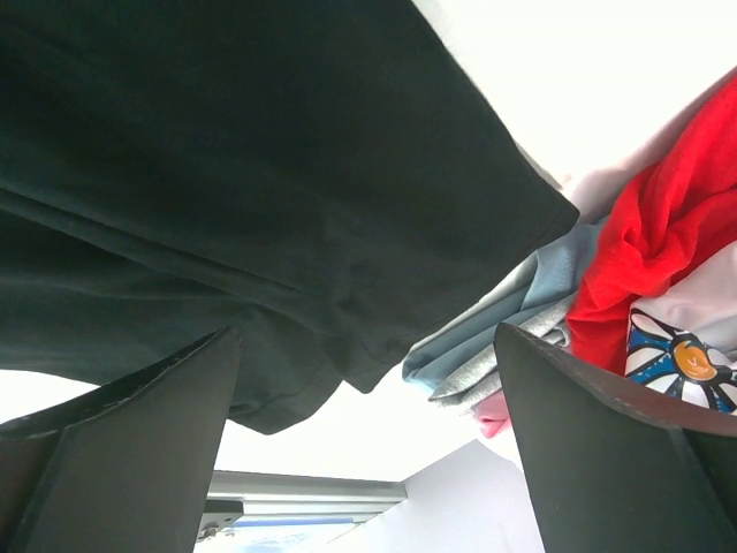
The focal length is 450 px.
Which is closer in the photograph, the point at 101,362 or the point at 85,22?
the point at 85,22

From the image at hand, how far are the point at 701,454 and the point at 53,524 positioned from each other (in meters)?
0.090

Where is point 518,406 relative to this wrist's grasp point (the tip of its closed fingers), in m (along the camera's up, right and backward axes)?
(-0.018, 0.044, 0.022)

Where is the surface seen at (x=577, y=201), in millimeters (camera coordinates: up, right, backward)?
(38, 97, -209)

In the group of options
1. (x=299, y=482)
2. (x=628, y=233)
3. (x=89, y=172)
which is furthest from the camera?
(x=299, y=482)

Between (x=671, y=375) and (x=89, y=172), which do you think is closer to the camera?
(x=89, y=172)

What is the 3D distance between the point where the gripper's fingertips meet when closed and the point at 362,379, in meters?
0.069

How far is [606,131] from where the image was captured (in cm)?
18.1

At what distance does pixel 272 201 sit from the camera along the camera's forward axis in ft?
0.472

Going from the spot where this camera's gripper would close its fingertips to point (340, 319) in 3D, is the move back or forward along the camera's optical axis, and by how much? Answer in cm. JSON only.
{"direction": "forward", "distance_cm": 4.9}

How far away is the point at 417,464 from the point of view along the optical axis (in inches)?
17.18

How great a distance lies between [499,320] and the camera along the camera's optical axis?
0.249 meters

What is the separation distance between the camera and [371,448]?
1.214 ft

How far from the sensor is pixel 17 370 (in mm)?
176

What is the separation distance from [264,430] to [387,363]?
94 mm

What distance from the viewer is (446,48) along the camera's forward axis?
0.430 feet

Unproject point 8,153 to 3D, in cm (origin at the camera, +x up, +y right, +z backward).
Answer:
(3.2, -9.0, -11.1)

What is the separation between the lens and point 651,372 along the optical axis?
195 mm

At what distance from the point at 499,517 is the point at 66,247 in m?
0.441

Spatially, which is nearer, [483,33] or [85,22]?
[85,22]

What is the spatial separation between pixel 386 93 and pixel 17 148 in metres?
0.097

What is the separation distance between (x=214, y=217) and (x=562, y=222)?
0.445 ft

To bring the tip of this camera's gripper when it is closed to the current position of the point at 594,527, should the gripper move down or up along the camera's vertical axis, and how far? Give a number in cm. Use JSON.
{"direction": "down", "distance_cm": 2.9}

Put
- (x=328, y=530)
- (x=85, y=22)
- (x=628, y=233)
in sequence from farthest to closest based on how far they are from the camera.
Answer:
1. (x=328, y=530)
2. (x=628, y=233)
3. (x=85, y=22)

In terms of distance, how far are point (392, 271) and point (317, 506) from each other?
355 millimetres

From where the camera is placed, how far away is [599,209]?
0.715ft

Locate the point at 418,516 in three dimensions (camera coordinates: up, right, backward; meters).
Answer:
(-0.260, 0.054, -0.496)
